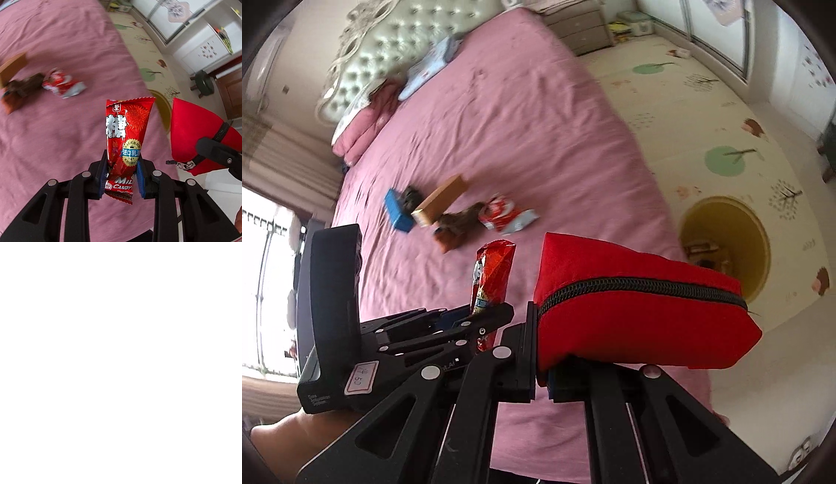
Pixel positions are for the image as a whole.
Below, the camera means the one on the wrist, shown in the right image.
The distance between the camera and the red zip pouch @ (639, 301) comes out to 73 millimetres.
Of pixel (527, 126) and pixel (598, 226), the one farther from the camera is pixel (527, 126).
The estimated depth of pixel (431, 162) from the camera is 555 millimetres.
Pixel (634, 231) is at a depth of 278 millimetres.
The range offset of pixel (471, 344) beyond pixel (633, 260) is 41 millimetres.
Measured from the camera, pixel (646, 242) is 268 millimetres away.
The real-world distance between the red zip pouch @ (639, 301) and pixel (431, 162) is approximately 641 millimetres.
